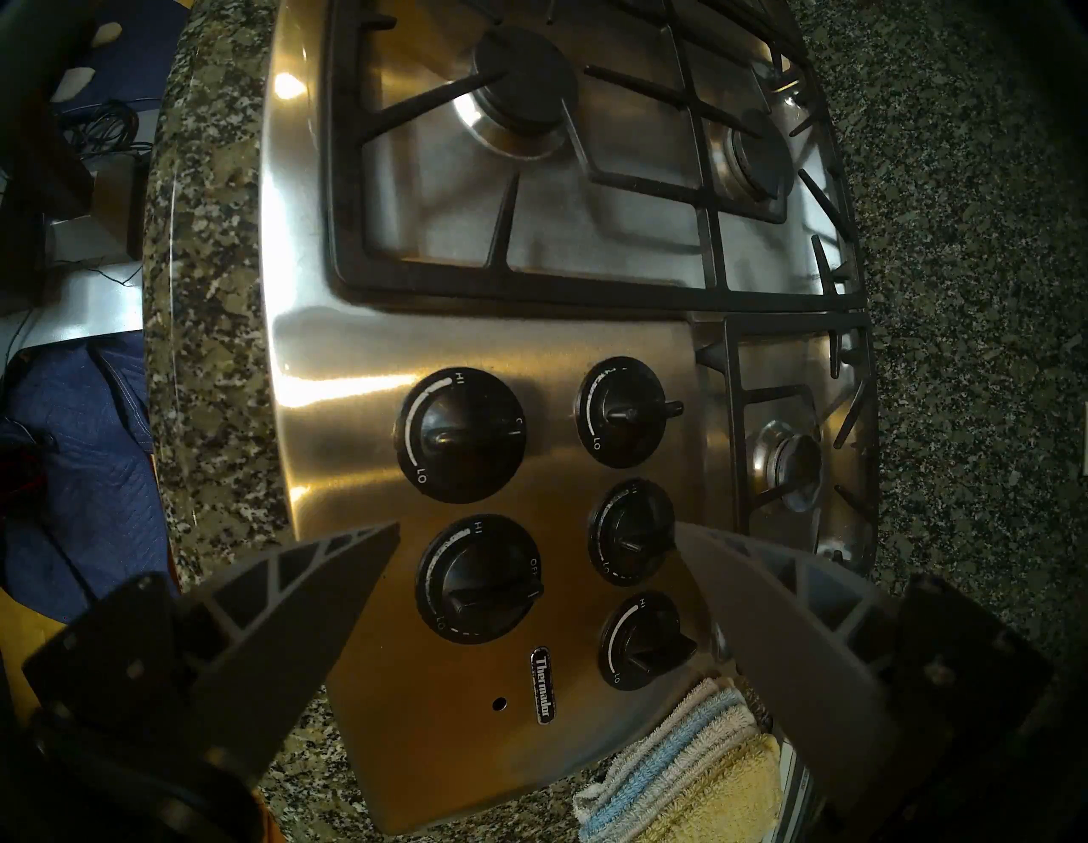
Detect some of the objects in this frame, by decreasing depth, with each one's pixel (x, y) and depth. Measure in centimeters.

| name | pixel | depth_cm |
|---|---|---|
| blue fabric | [658, 759] | 24.4 |
| striped cloth towel | [708, 772] | 21.6 |
| stainless steel gas cooktop | [549, 288] | 20.8 |

